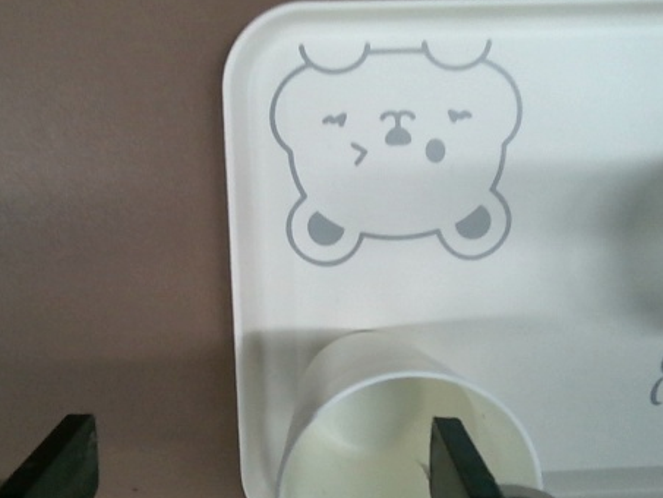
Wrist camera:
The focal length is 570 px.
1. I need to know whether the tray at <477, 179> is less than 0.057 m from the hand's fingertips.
nope
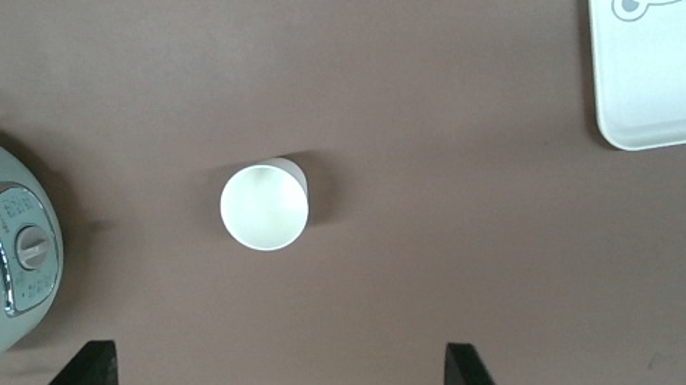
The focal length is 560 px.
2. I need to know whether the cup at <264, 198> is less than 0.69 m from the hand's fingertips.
yep
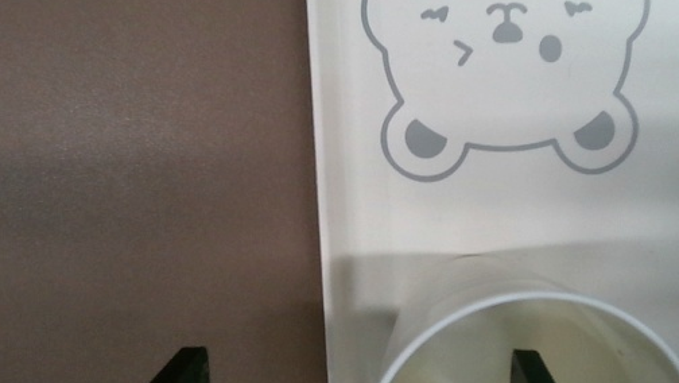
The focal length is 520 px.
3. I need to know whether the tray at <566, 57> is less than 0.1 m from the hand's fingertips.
nope
